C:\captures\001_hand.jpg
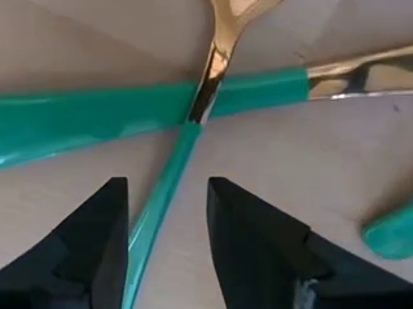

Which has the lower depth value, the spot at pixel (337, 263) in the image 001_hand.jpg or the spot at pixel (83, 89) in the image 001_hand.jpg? spot at pixel (337, 263) in the image 001_hand.jpg
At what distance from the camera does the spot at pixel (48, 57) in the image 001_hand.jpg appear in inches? 4.3
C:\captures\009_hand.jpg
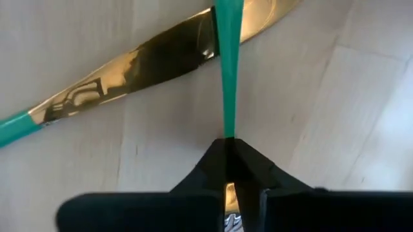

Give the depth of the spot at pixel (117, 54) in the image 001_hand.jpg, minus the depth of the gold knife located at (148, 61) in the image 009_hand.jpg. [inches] 1.1
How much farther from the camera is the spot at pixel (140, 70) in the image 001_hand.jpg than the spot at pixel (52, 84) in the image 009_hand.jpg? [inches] 1.3
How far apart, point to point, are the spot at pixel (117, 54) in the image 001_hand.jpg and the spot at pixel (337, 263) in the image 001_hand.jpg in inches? 3.0
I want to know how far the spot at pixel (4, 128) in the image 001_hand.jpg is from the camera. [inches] 4.2
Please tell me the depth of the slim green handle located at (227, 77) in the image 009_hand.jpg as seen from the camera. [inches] 3.7
